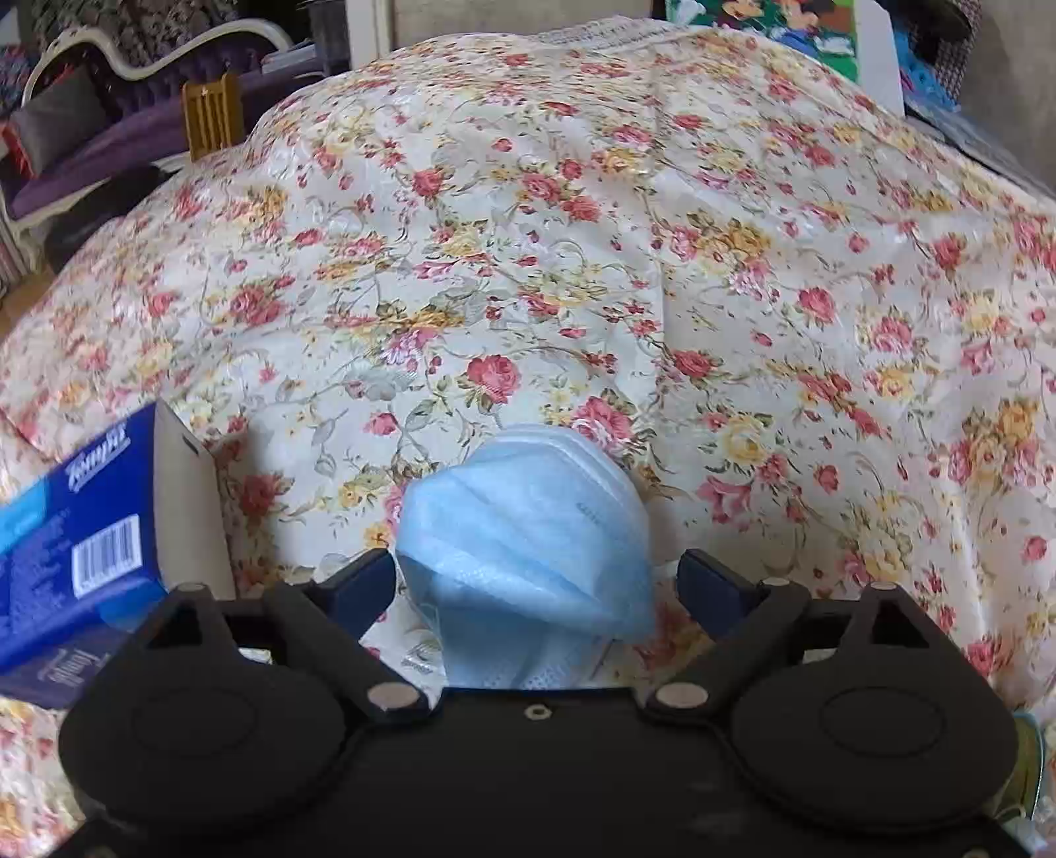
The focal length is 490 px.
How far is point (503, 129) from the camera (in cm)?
30.8
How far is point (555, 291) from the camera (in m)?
0.283
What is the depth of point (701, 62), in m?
0.369
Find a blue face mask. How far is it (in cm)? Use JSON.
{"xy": [522, 549], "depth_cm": 13.6}
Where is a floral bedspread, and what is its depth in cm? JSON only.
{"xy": [687, 251], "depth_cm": 30.1}
